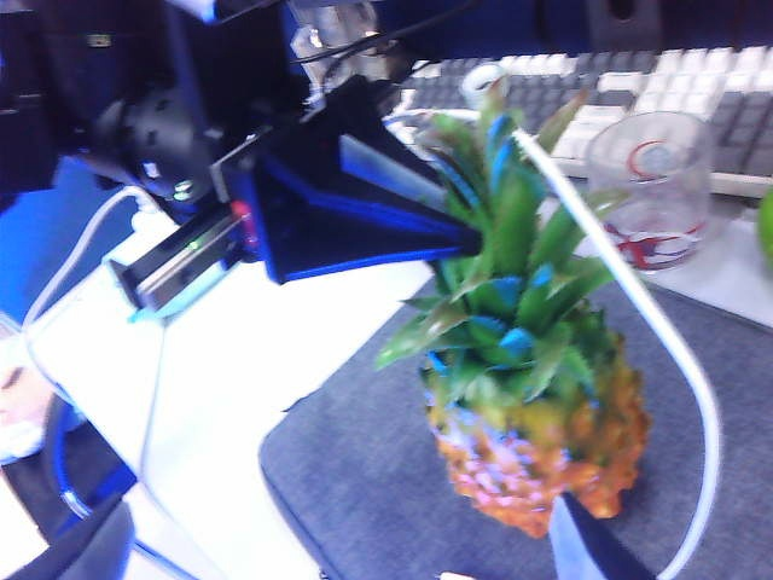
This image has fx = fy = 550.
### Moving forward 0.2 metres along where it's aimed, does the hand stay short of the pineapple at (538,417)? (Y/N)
N

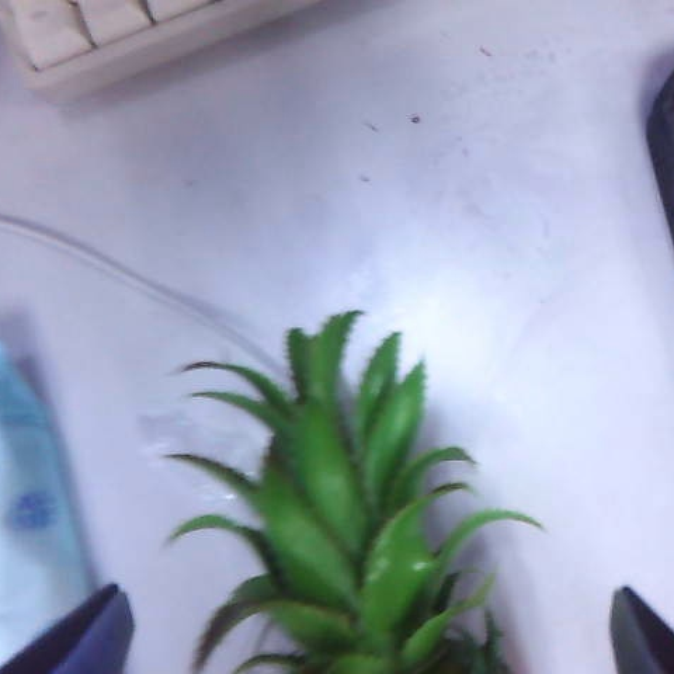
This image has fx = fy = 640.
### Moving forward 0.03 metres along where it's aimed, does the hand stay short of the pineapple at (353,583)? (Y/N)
Y

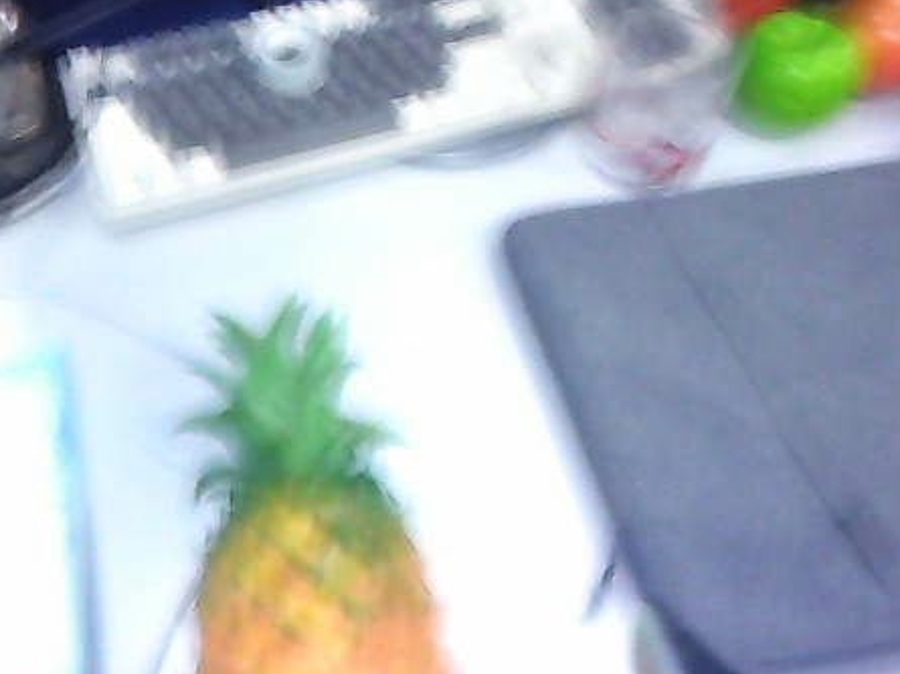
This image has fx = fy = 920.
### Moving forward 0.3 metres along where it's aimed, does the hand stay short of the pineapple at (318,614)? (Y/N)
N

